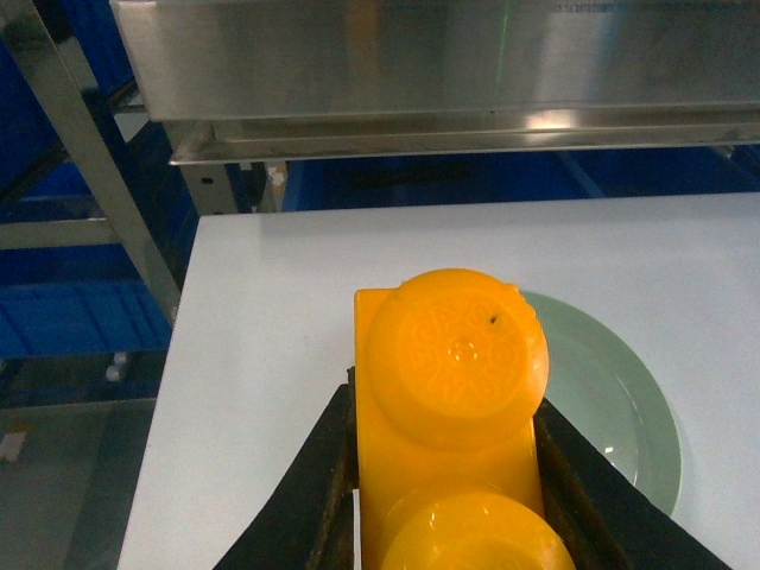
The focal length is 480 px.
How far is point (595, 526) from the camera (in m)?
0.071
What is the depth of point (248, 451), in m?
0.282
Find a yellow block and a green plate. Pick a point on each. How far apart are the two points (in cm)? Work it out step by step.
Yellow block: pixel (453, 355), depth ~ 7.3 cm
Green plate: pixel (602, 386), depth ~ 30.8 cm
Difference across the image ~ 13.6 cm
Depth difference = 30.8 - 7.3 = 23.5 cm
Total distance = sqrt(difference across the image**2 + depth difference**2) = sqrt(13.6**2 + 23.5**2) = 27.2 cm
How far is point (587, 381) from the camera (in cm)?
31.1
